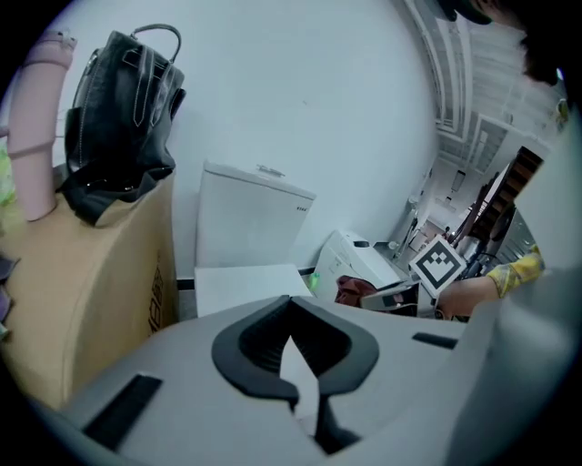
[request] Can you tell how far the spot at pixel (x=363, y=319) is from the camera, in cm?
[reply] 6.6 cm.
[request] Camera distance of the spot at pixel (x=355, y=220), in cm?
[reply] 113.0 cm.
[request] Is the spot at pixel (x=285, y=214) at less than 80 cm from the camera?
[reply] Yep.
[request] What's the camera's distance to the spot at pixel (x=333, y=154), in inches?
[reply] 25.6 in.
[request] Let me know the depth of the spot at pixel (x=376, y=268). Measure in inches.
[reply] 29.2 in.
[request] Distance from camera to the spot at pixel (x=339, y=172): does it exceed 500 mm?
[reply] Yep.
